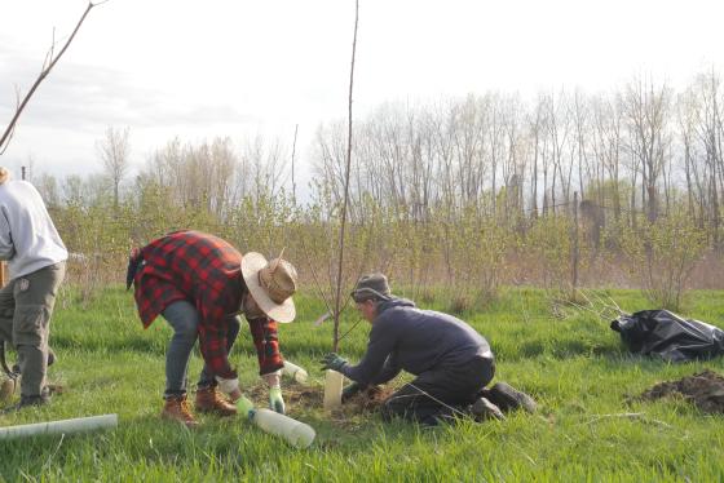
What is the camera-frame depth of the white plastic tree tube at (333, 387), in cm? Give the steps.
Edges: (335, 370), (331, 410)
Real size across the line of sight ≈ 27.9 cm
Size in the image = √((335 - 331)² + (410 - 370)²) = 40 px
Focal length ≈ 610 px
Distance = focal length · real size / size in the image = 610 · 27.9 / 40 = 425.5 cm
